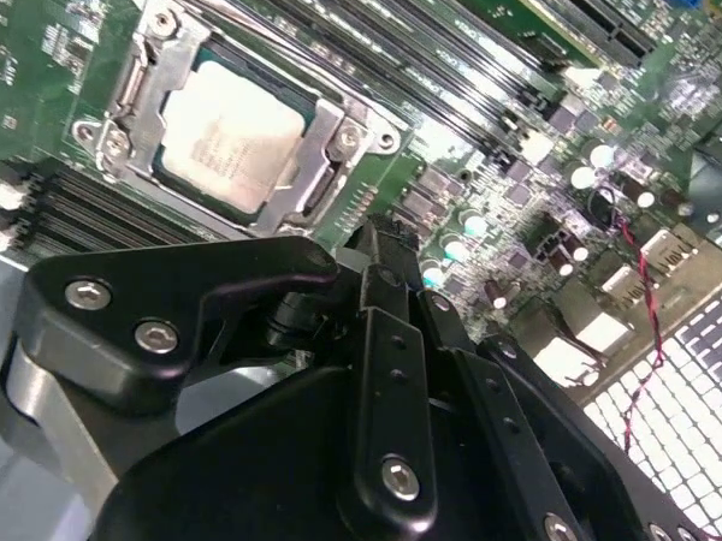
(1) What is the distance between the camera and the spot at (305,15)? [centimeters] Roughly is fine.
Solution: Looks like 15 centimeters.
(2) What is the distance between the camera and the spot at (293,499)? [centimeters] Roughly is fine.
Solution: Looks like 6 centimeters.
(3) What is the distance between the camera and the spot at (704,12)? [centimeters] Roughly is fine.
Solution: Looks like 15 centimeters.
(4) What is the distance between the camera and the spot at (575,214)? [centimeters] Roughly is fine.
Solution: Looks like 19 centimeters.
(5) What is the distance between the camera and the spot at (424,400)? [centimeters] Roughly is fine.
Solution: Looks like 8 centimeters.
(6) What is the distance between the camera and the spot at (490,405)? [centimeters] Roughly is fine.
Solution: Looks like 9 centimeters.
